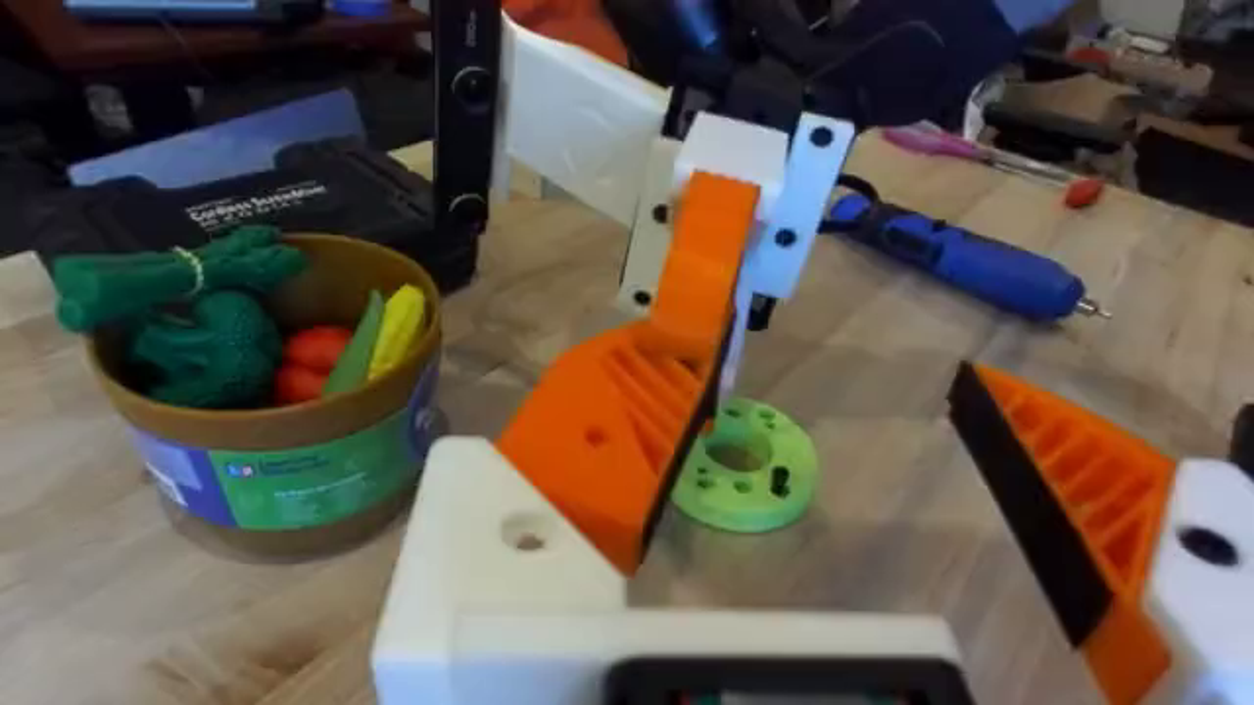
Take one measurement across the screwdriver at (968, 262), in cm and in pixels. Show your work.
True size ≈ 4.7 cm
Edge pixels: (958, 289), (980, 235)
Size in the image = sqrt((980 - 958)^2 + (289 - 235)^2) = 58 px
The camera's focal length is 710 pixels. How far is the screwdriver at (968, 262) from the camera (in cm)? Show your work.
Distance = focal length * true size / size in the image = 710 * 4.7 / 58 = 57.5 cm
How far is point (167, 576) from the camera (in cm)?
31.1
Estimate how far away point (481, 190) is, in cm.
35.3
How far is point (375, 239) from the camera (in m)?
0.446
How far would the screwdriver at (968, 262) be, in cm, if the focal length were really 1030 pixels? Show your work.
Distance = focal length * true size / size in the image = 1030 * 4.7 / 58 = 83.5 cm
